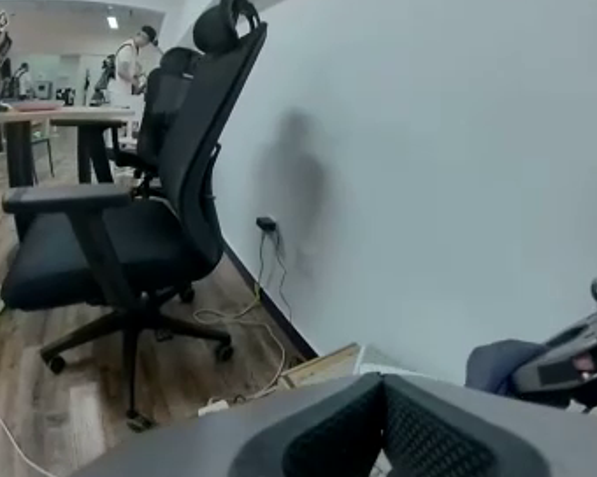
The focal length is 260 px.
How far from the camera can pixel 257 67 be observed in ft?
4.008

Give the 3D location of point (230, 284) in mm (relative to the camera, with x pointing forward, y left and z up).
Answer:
(1422, 357, -240)

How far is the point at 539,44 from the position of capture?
10.47 inches

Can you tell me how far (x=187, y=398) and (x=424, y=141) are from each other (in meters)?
1.005

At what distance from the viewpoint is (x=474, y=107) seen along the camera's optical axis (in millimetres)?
392

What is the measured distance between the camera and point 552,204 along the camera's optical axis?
29.5 cm

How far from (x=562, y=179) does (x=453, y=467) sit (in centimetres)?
45.6

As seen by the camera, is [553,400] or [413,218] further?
[413,218]

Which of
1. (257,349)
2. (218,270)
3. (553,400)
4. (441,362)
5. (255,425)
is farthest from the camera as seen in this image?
(218,270)

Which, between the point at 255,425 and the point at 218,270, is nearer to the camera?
the point at 255,425

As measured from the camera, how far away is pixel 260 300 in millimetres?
1300

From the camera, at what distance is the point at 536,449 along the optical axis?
36mm

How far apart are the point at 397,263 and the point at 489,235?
0.231m

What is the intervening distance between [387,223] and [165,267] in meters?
0.554

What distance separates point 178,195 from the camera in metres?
0.649

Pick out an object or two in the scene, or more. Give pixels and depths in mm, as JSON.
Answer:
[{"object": "cloth", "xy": [504, 360], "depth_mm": 179}]

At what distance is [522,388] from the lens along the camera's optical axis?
0.155 meters

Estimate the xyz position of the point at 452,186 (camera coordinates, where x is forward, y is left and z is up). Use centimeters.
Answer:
(45.4, -29.5, 10.6)
